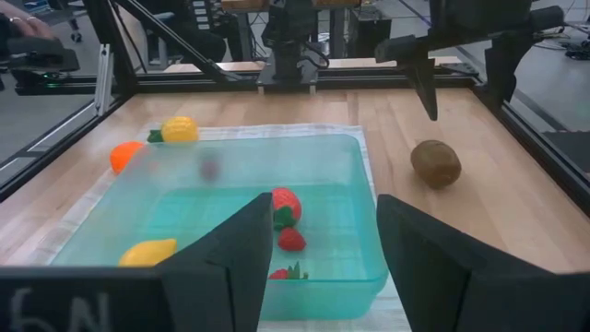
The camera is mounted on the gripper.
fingertip-to-strawberry at (x=283, y=207) lateral offset	Left by 2.1 centimeters.
the strawberry at (x=283, y=207) depth from viewpoint	29.6 centimeters.
